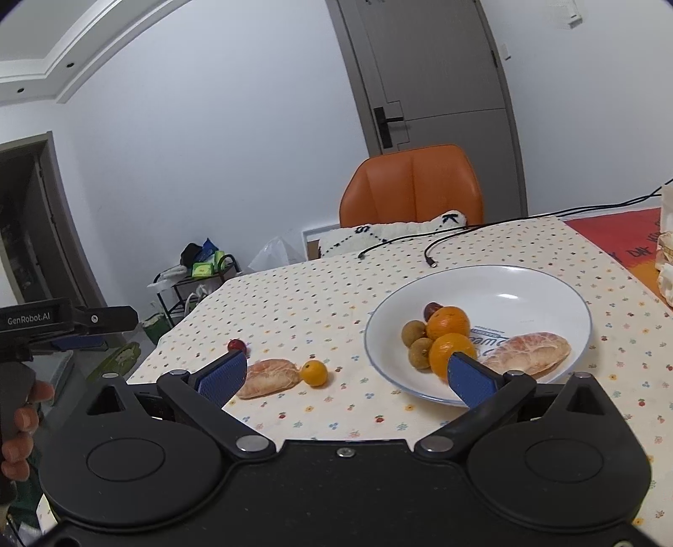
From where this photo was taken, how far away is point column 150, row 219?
2.020 metres, roughly.
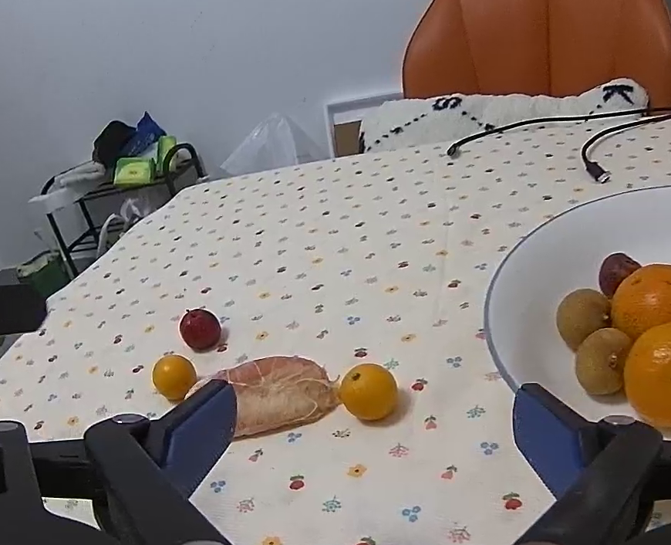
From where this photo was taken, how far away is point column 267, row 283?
0.400 metres, roughly.
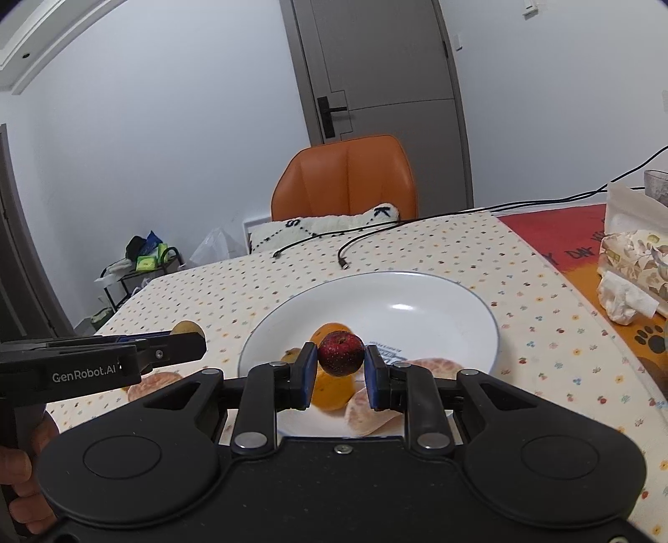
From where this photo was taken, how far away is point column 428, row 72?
1.444 metres, roughly.
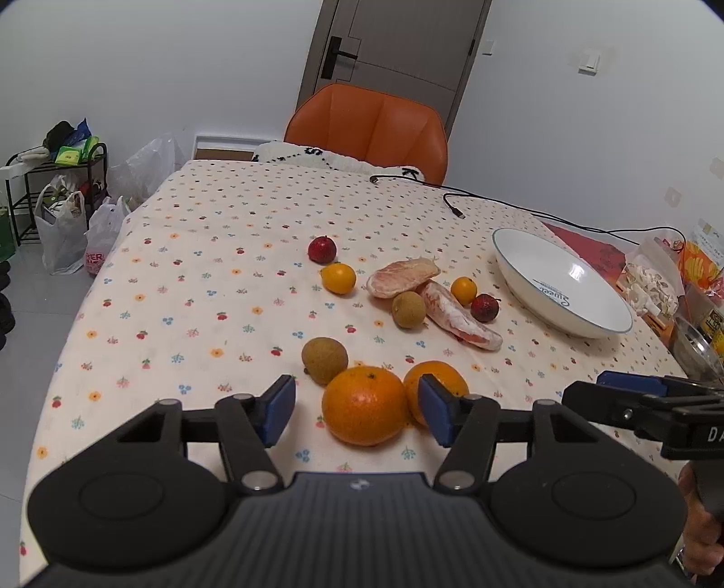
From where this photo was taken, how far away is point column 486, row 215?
0.585 metres, roughly.
